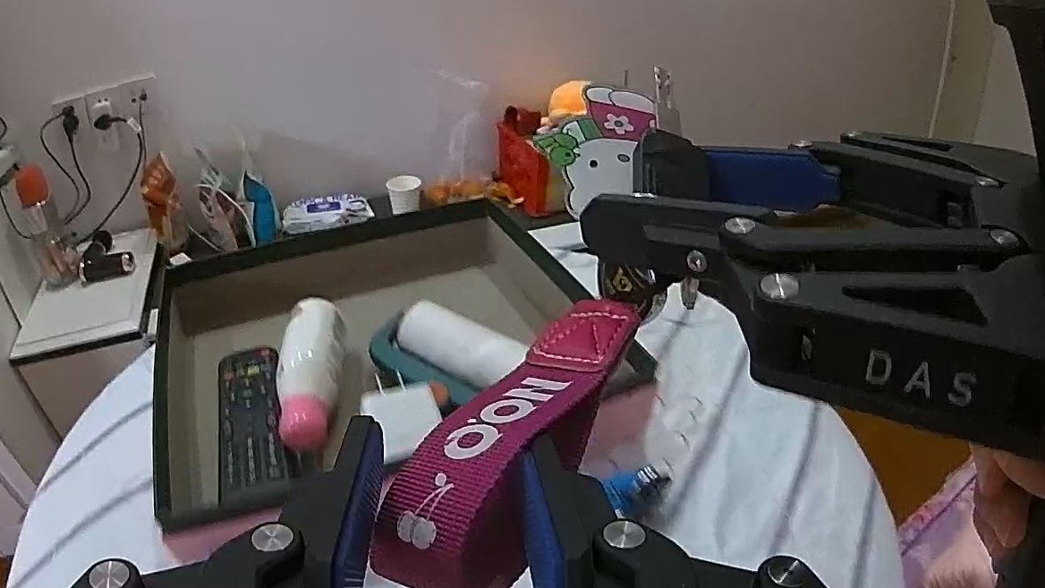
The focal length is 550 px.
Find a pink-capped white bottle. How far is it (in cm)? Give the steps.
Location: (308, 372)
Endpoints: (277, 371), (341, 380)
Apparent size = √((341 - 277)² + (380 - 371)²) = 65 px
True size ≈ 3.9 cm
Distance = focal length · true size / apparent size = 550 · 3.9 / 65 = 33.0 cm
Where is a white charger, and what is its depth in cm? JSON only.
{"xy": [402, 417], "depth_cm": 28.3}
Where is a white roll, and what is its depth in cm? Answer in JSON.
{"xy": [455, 341], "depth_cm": 34.4}
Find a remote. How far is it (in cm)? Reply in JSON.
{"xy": [250, 426], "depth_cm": 31.5}
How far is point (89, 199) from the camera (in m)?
1.048
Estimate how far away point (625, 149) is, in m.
0.163
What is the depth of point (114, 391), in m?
0.361
